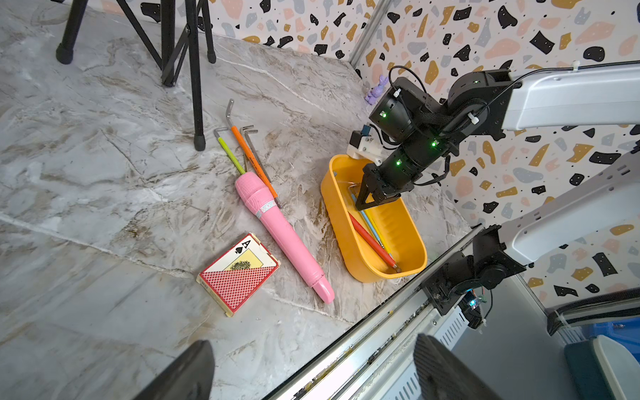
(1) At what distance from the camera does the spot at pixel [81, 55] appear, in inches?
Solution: 15.3 in.
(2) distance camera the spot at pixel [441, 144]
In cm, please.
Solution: 36.3 cm.
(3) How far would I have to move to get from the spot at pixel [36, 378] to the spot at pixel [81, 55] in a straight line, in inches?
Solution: 17.1 in.
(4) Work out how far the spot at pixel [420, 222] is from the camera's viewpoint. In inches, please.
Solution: 24.2 in.
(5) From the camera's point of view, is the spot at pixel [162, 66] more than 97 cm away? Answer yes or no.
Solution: No.
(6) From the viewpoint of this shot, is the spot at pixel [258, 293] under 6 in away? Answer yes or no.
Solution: No.
